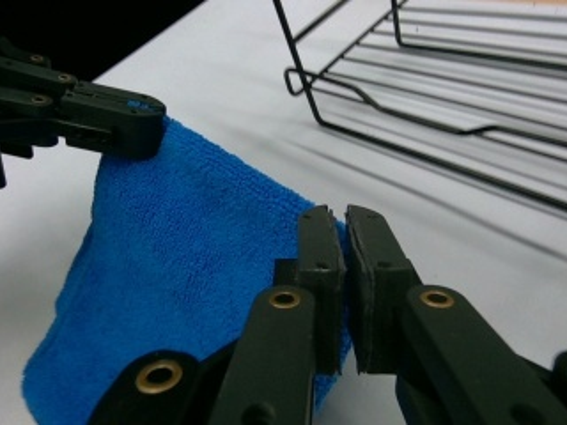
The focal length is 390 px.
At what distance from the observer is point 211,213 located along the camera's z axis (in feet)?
0.56

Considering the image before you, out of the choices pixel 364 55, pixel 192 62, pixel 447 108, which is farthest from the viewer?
pixel 192 62

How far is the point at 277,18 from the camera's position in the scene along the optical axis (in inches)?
16.65

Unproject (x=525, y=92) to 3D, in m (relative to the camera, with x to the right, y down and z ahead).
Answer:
(0.154, -0.076, 0.235)

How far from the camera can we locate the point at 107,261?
19.6 cm

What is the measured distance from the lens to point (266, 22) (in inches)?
16.82

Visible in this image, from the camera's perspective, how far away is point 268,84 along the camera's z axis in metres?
0.34

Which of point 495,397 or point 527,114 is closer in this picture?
point 495,397

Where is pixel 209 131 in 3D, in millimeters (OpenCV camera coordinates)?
(-61, -67, 324)

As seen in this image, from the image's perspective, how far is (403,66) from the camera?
294 mm

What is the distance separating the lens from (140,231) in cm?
18.6

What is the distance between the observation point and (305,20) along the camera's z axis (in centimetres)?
39.9

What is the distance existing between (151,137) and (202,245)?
0.181 feet

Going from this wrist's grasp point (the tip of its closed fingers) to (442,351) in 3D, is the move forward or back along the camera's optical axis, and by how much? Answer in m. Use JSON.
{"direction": "back", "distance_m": 0.056}

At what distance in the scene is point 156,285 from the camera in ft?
0.60

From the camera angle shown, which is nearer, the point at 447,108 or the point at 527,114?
the point at 527,114

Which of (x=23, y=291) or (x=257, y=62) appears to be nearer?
(x=23, y=291)

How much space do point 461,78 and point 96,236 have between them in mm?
253

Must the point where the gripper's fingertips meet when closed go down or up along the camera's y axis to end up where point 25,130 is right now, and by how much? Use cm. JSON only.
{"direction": "up", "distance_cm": 4.1}

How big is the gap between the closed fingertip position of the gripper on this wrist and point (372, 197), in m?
0.12

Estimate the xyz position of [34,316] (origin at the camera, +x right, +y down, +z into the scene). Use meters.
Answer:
(-0.161, 0.067, 0.256)

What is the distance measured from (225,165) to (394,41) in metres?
0.23

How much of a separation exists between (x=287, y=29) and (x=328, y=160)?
0.08 metres

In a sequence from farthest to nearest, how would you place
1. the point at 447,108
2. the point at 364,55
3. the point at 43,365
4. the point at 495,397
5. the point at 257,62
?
the point at 257,62, the point at 364,55, the point at 447,108, the point at 43,365, the point at 495,397

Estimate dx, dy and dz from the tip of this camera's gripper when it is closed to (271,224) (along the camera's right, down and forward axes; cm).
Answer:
(-1.9, -0.4, 4.6)

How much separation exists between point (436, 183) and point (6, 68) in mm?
219

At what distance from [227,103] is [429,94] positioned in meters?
0.17
